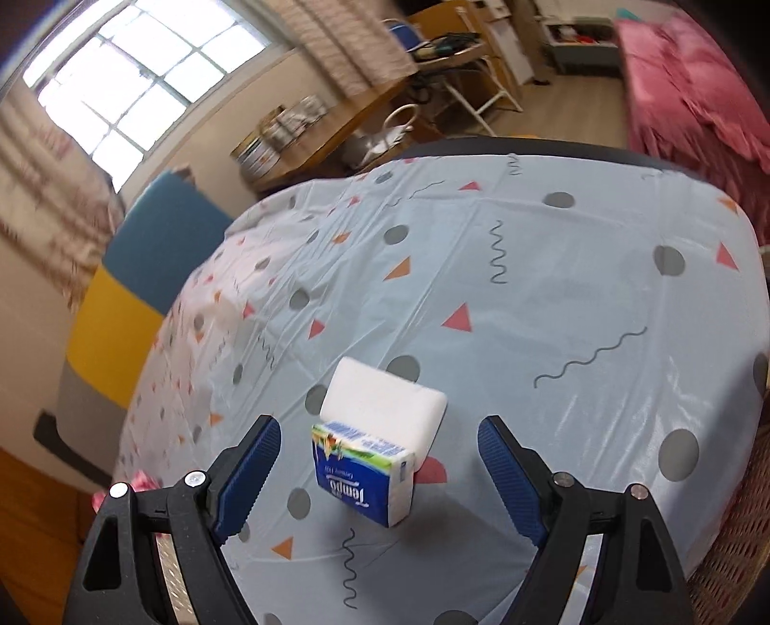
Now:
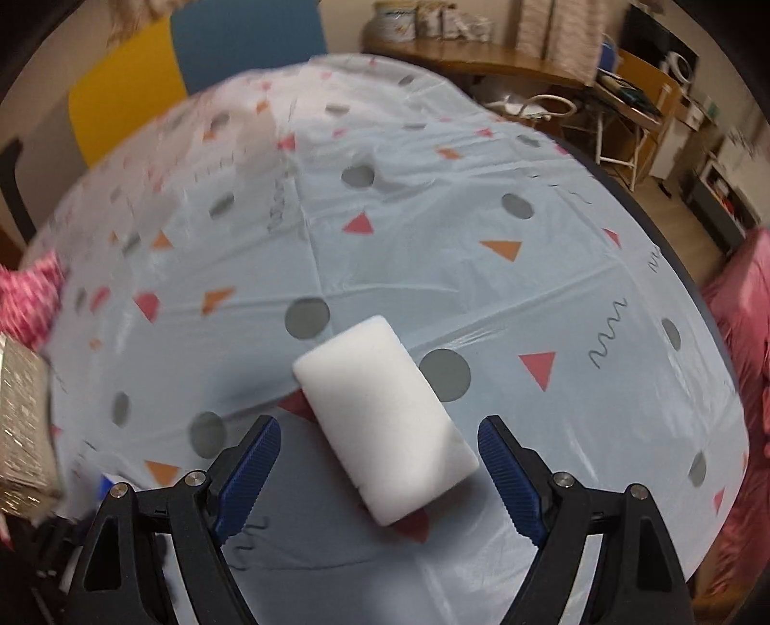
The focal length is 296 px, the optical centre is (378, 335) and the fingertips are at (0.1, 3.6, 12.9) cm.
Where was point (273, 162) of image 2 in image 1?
[249, 328]
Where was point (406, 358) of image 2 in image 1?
[374, 370]
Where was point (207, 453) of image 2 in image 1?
[303, 514]
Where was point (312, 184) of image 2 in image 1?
[277, 325]
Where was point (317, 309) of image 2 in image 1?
[319, 391]
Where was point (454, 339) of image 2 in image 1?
[397, 348]
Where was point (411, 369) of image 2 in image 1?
[380, 375]
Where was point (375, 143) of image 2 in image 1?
[295, 270]
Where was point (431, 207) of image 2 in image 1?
[346, 283]
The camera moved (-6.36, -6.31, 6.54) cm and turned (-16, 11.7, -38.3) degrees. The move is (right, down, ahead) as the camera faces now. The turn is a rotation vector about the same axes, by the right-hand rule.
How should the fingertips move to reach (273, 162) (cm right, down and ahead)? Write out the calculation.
Match in image 1: (249, 328)
Lens distortion: too large to triangulate
Depth by eye ~ 24.0 cm
Right of the camera ~ -10.3 cm
Down from the camera ~ -17.0 cm
From the fingertips = (right, down, depth) - fingertips = (-10.3, -17.0, 24.0) - (0.1, 3.6, 12.9) = (-10.4, -20.6, 11.1) cm
Would the fingertips close on that exact spot? no
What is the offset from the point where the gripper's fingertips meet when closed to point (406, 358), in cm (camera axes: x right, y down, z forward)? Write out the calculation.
Match in image 1: (374, 370)
Lens distortion: small
Without the rotation = (374, 370) rotated by (16, -11.7, 38.3) degrees = (322, 262)
Disparity in y = 262 - 358 = -96 px
Pixels from centre = 262 - 335 = -73 px
Depth = (focal length * move down - pixels from centre * move ahead) / disparity = (296 * (-6.31) - (-73) * 6.54) / (-96) = (-1867.76 - (-477.42)) / (-96) = -1390.34 / (-96) = 14.5 cm
Right of the camera = (x - centre x) * depth / focal length = (406 - 378) * 14.5 / 296 = 1.4 cm
Down from the camera = (y - centre y) * depth / focal length = (358 - 335) * 14.5 / 296 = 1.1 cm
From the fingertips = (right, down, depth) - fingertips = (1.4, 1.1, 14.5) - (0.1, 3.6, 12.9) = (1.3, -2.5, 1.6) cm
Would the fingertips close on that exact spot? no
